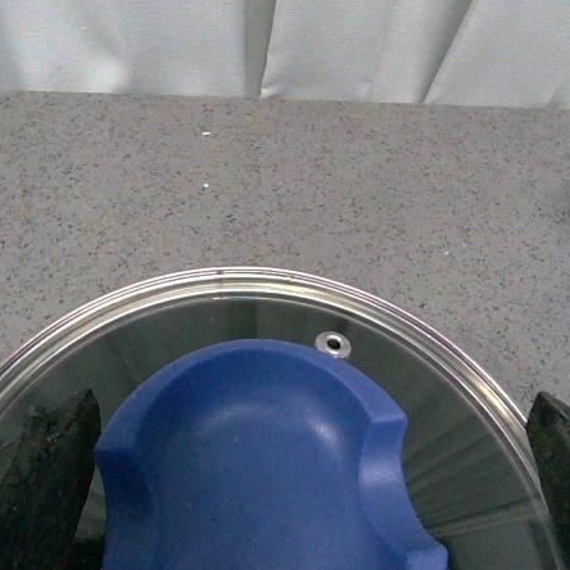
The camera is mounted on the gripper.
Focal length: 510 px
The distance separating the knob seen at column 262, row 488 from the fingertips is 2.1cm.
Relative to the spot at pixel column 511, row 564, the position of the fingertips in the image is higher.
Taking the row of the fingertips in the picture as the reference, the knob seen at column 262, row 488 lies below it.
